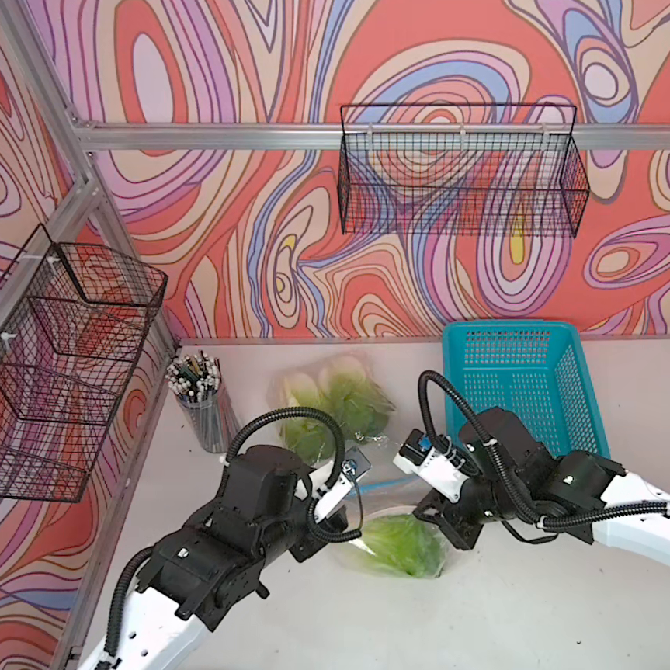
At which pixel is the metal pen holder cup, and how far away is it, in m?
(194, 376), 0.955 m
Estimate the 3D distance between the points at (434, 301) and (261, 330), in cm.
38.4
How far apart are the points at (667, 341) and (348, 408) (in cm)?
73.2
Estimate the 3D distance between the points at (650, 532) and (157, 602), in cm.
43.0
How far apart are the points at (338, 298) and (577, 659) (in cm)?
79.1
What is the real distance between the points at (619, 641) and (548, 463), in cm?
39.6
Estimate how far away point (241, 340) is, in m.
1.263
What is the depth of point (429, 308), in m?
1.214
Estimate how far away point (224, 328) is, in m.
1.239
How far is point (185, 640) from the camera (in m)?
0.470
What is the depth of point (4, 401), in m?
0.725
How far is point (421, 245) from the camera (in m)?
1.099
